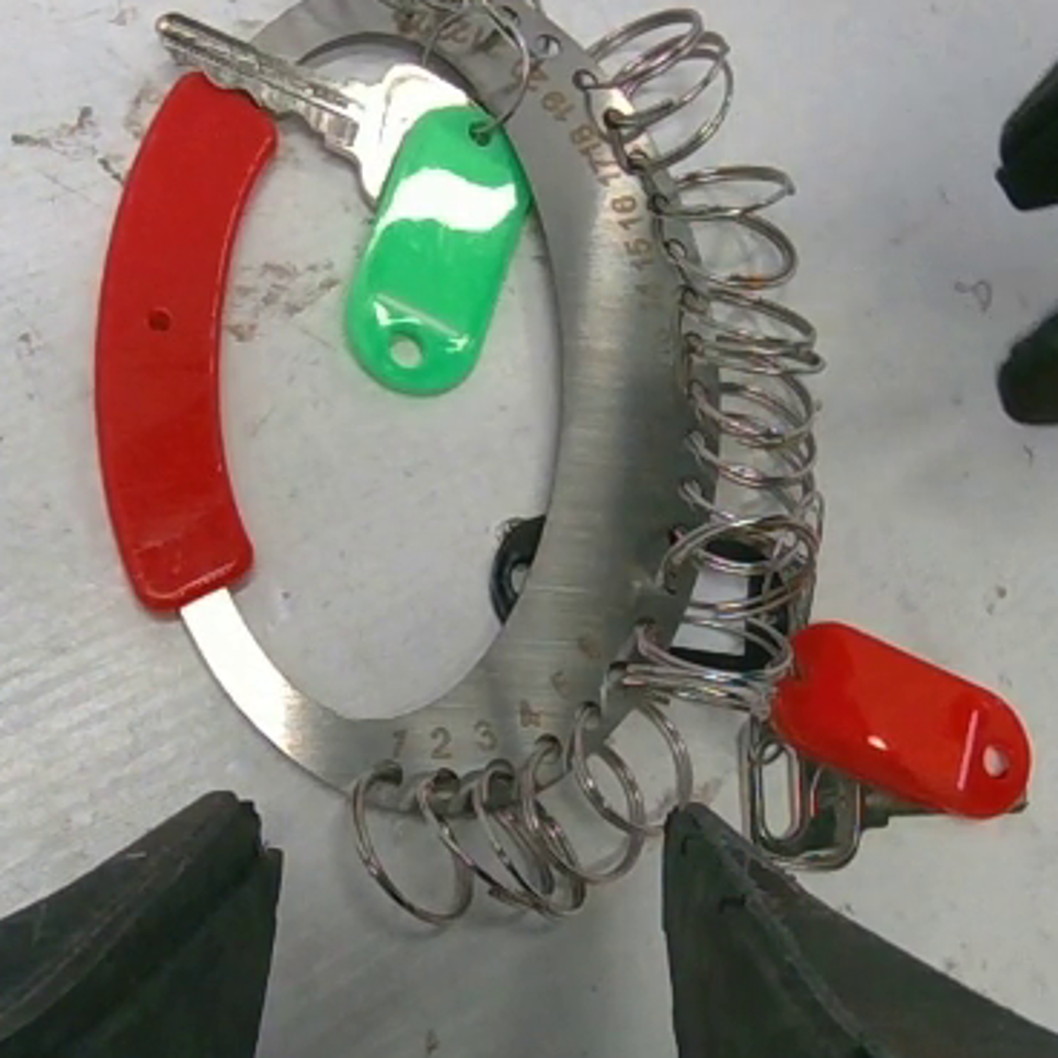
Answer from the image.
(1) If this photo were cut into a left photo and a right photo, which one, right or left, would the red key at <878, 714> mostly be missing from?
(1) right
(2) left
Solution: (2) left
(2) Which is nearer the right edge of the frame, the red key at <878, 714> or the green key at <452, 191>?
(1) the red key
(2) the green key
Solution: (1) the red key
